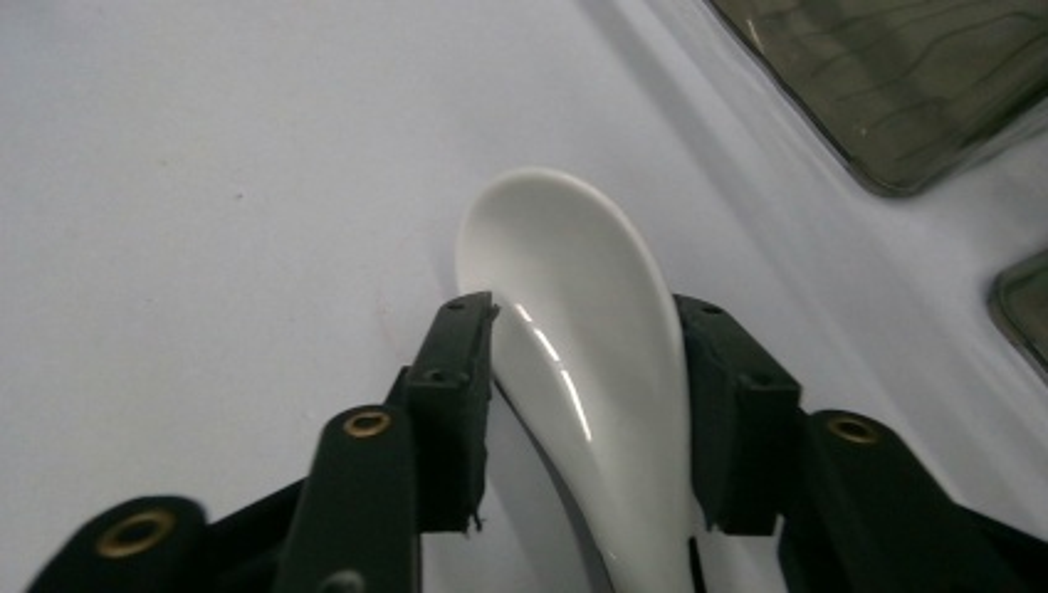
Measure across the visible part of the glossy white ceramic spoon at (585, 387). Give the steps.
True span ~ 2.8 cm
Endpoints: (521, 414), (681, 349)
Span in the image = sqrt((681 - 521)**2 + (414 - 349)**2) = 173 px
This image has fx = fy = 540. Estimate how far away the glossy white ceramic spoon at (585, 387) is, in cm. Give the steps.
Depth = focal length * true span / span in the image = 540 * 2.8 / 173 = 8.7 cm
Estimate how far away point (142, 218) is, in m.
0.126
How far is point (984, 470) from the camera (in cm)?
10.3
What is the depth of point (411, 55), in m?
0.142
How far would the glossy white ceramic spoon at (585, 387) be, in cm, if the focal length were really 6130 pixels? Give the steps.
Depth = focal length * true span / span in the image = 6130 * 2.8 / 173 = 99.2 cm
